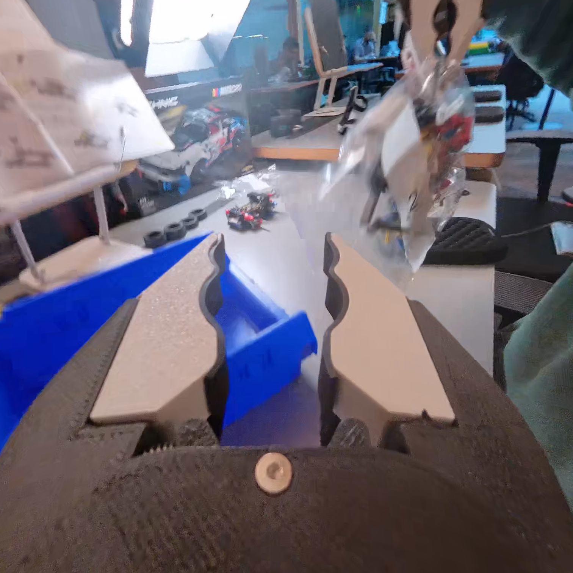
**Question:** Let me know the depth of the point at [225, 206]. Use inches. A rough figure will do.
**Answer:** 29 inches

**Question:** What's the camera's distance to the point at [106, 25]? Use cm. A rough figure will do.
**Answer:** 355 centimetres

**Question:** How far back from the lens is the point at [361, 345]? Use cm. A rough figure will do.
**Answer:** 8 centimetres

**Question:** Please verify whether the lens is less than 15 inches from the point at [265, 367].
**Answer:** yes

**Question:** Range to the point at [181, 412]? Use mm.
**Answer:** 67 millimetres

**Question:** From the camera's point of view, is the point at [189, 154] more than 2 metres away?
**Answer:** no

